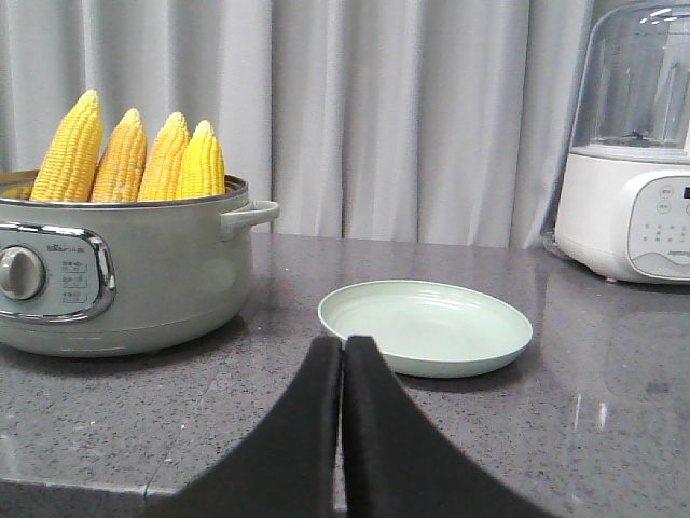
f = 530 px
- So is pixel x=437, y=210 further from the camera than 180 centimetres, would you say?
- no
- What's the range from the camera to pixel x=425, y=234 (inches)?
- 36 inches
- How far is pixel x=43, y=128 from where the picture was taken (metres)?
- 0.91 metres
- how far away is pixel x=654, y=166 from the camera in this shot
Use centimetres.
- 67 centimetres
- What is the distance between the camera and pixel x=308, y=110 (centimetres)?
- 88 centimetres
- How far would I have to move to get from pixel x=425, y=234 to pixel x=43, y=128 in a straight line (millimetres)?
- 667 millimetres
